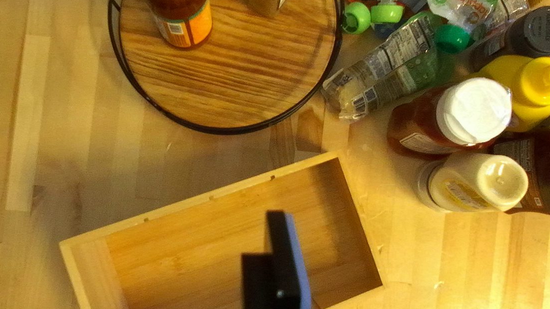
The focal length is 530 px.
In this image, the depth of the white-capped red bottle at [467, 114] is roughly 17.4 in.
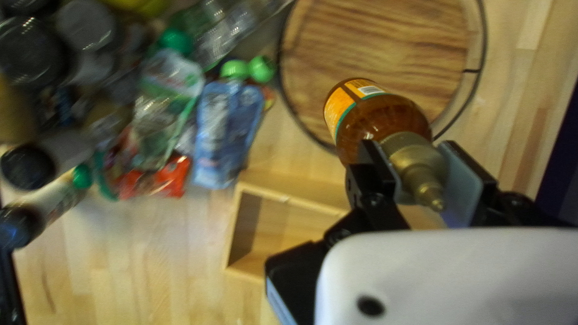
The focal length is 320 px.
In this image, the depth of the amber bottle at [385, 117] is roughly 6.9 in.
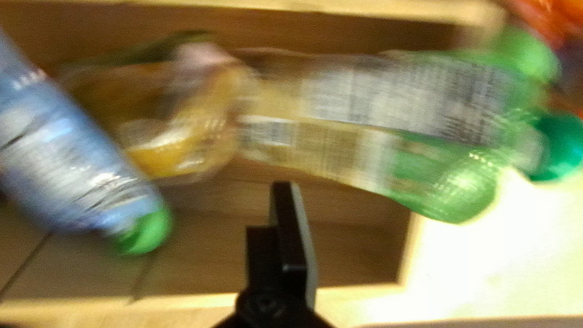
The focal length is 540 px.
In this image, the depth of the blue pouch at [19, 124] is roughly 8.1 in.
